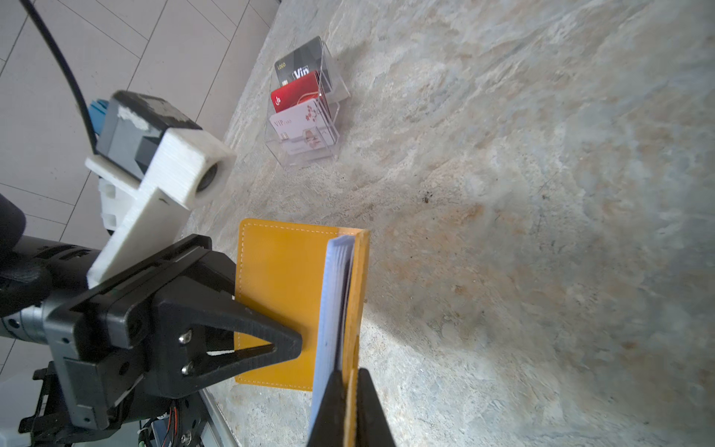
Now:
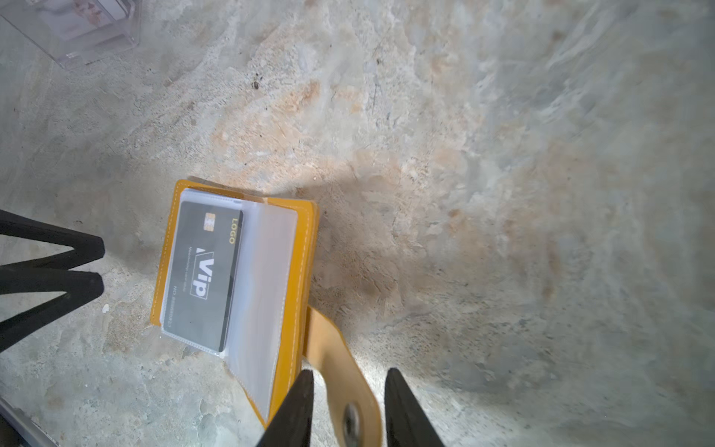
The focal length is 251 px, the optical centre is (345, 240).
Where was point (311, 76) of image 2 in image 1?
[476, 200]
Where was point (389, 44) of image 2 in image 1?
[556, 184]
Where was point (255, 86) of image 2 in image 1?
[425, 200]
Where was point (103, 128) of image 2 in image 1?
[304, 211]
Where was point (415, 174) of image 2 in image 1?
[582, 299]
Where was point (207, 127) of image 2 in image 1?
[382, 223]
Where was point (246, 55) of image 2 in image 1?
[420, 177]
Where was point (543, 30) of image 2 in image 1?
out of view
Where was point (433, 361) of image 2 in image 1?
out of view
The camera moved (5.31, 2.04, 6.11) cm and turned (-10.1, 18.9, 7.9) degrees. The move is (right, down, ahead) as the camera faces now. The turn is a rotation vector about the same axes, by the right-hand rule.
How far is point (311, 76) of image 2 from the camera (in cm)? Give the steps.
In image 1: (476, 200)
Lens distortion: small, but non-square pixels can throw off triangulation
Estimated depth ≈ 16.7 cm
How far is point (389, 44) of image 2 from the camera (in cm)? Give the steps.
In image 1: (556, 184)
Lens distortion: small, but non-square pixels can throw off triangulation
Estimated depth ≈ 15.2 cm
